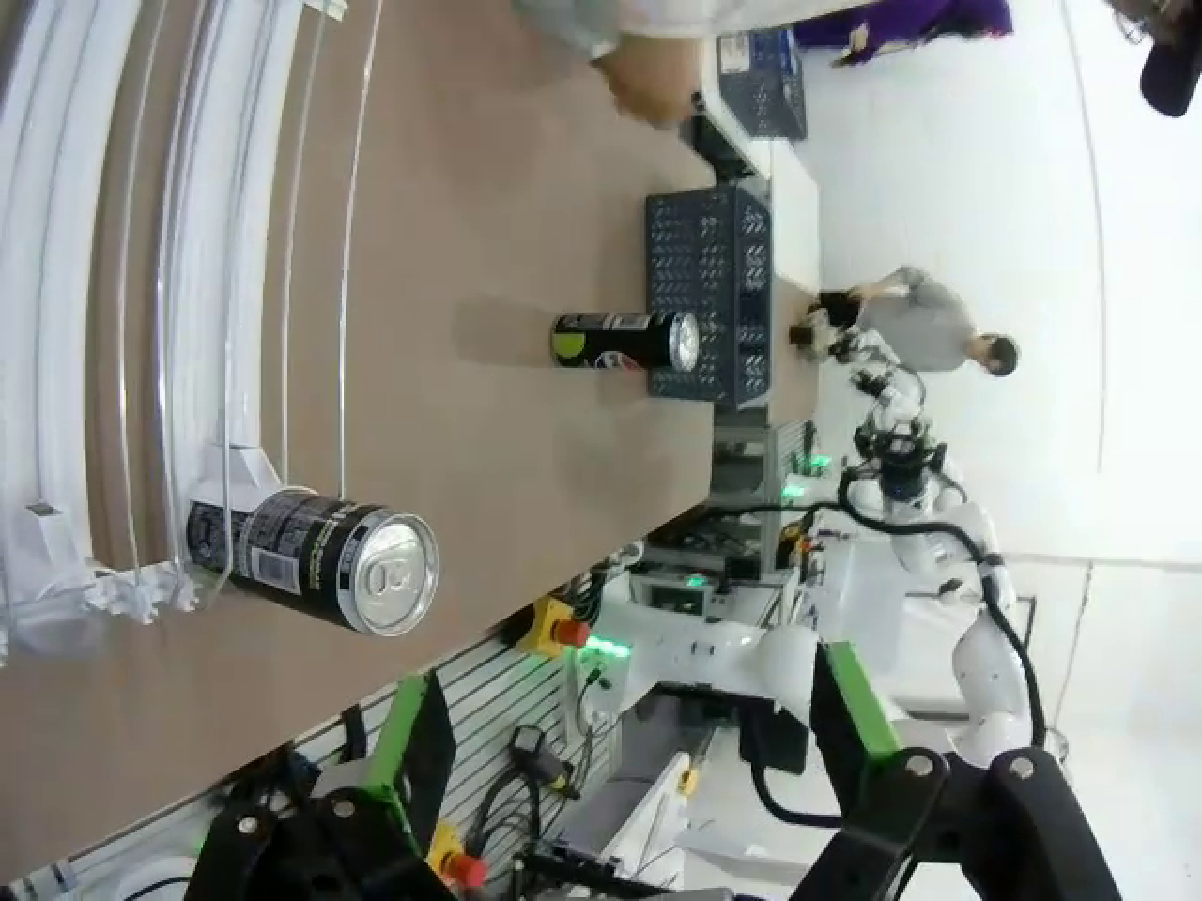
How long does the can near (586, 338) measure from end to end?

approximately 147 mm

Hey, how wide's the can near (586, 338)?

approximately 51 mm

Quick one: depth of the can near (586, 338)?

approximately 657 mm

